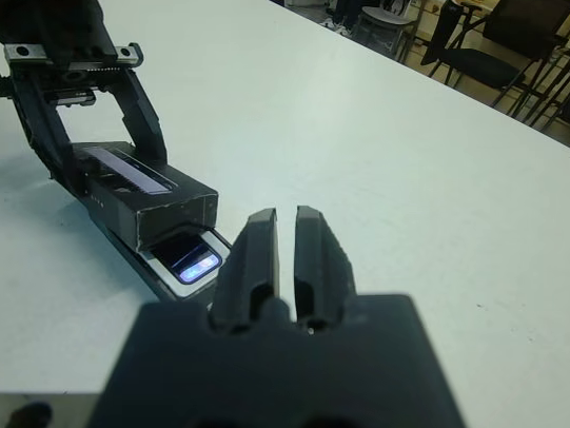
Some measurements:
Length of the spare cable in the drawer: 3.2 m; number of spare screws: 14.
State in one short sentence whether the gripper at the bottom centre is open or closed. It is nearly closed, with only a narrow gap between its fingers.
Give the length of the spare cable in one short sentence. The spare cable is 3.2 m long.
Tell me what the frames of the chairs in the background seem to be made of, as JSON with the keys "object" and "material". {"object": "chair frames", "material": "metal"}
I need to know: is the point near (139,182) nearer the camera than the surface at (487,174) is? Yep.
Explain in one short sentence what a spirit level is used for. A spirit level is used to check whether a surface is level or upright.
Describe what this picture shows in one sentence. A dark gripper reaches over a white table, while another gripper at the left holds a black box-shaped object above a pale-framed item with a small lit panel.
